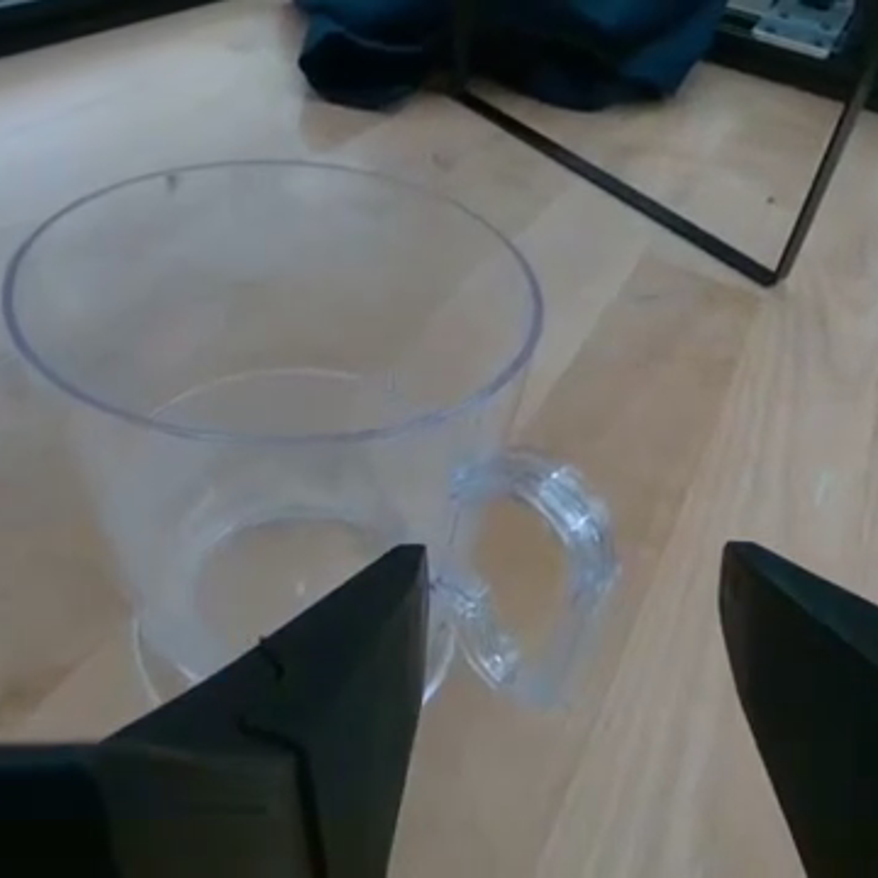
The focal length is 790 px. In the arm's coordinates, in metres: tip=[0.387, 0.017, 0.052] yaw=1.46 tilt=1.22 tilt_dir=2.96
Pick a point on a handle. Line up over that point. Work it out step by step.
Handle: pixel (530, 669)
Going straight down, the gripper lands at: (500, 789)
Error right in the image ≈ 0.005 m
Error up in the image ≈ 0.024 m
Image right, in the arm's axes = (cos(yaw), sin(yaw)) = (cos(1.46), sin(1.46)) = (0.111, 0.994)
Image up, in the arm's axes = (-sin(yaw), cos(yaw)) = (-0.994, 0.111)
Move = error right · image right + error up · image up = 0.005 · (0.111, 0.994) + 0.024 · (-0.994, 0.111) = (-0.023, 0.008) m
Goal = tip + move = (0.387, 0.017) + (-0.023, 0.008) = (0.364, 0.025) m
Length of the move = √((-0.023)² + 0.008²) = 0.024 m
Lined up before moving (within 0.02 m)? 0.024 ≥ 0.02, so no
